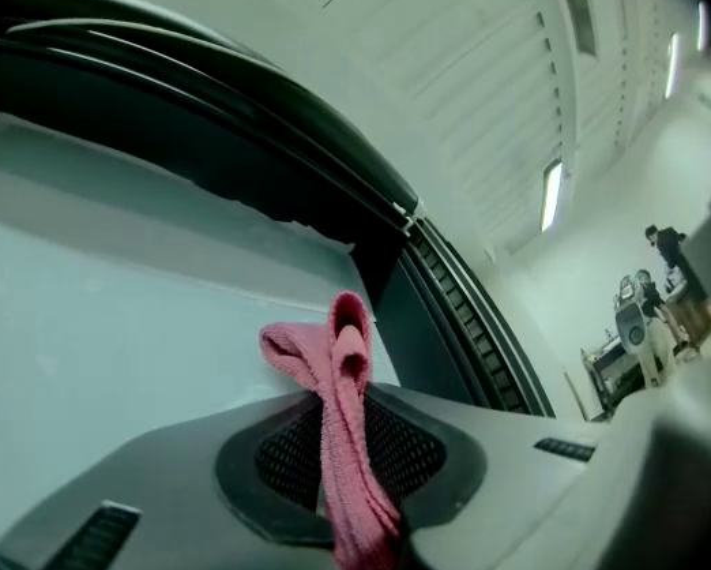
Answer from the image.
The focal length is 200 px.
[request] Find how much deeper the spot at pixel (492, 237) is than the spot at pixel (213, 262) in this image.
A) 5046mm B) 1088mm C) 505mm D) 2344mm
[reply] D)
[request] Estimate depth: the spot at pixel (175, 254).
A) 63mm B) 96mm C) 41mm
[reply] B)
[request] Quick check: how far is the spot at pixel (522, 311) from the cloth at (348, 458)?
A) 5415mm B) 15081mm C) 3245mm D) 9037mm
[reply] C)
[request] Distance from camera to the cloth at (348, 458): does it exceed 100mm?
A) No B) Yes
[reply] A)
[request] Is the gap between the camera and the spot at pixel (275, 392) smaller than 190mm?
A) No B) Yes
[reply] B)
